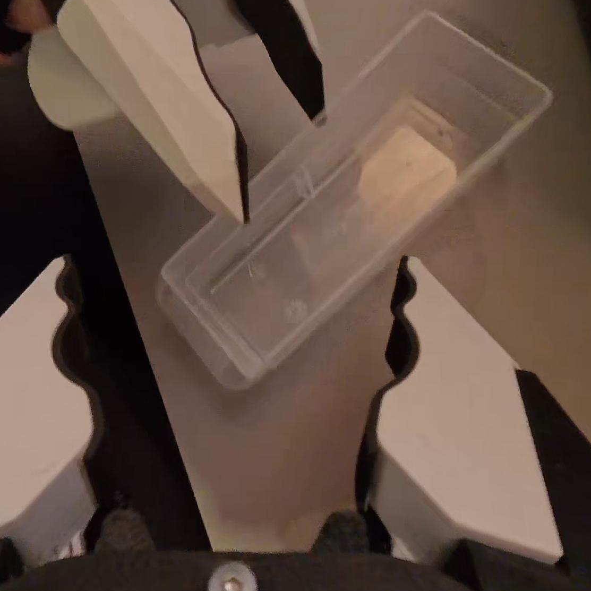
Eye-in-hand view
The point at (x=76, y=6) sits 8.3 cm from the camera.
Measured from the camera, the closer of the point at (x=487, y=360) and the point at (x=187, y=363) is the point at (x=487, y=360).
Of the point at (x=271, y=359) and the point at (x=431, y=454), the one with the larger depth is the point at (x=271, y=359).
